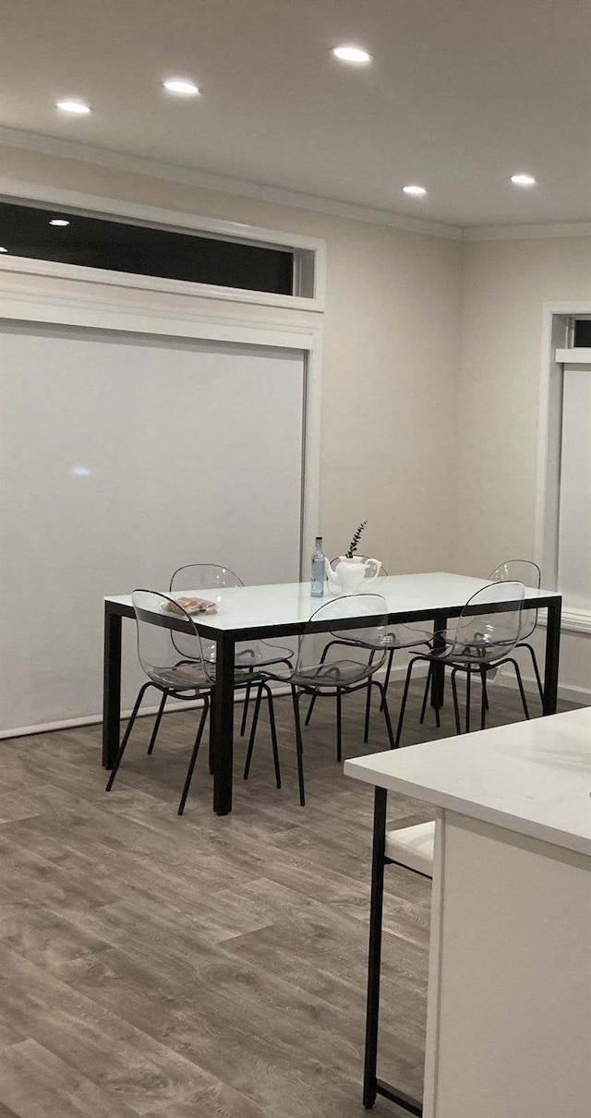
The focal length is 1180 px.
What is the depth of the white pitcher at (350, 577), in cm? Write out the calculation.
Opposite edges: (325, 573), (380, 573)
Physical size ≈ 26.1 cm
Apparent size = 380 - 325 = 55 px
Distance = focal length × physical size / apparent size = 1180 × 26.1 / 55 = 560.0 cm
